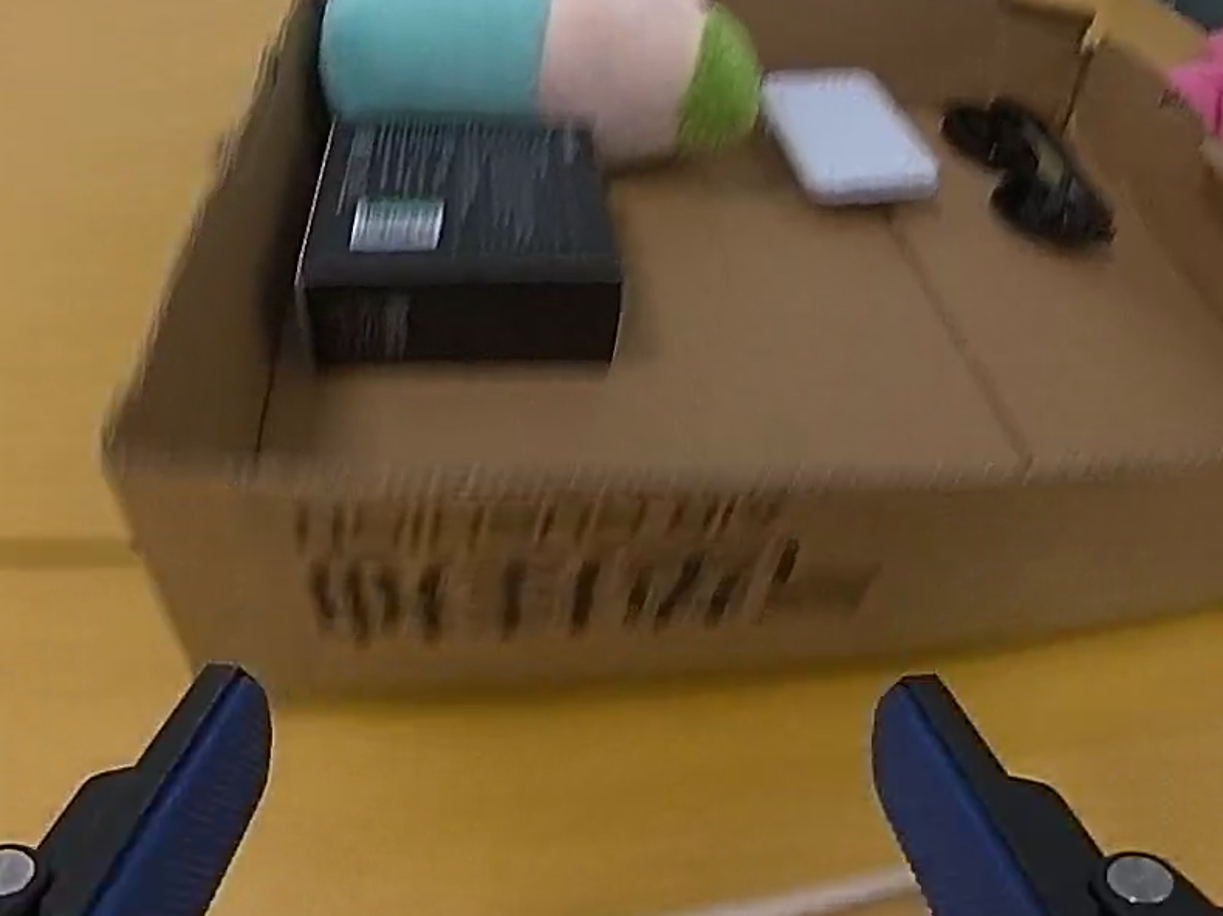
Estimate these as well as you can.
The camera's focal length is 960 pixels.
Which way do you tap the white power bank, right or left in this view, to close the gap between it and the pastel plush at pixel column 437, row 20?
Left
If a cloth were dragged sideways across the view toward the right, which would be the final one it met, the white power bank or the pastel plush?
The white power bank
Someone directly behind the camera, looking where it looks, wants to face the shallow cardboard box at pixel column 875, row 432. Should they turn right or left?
Right
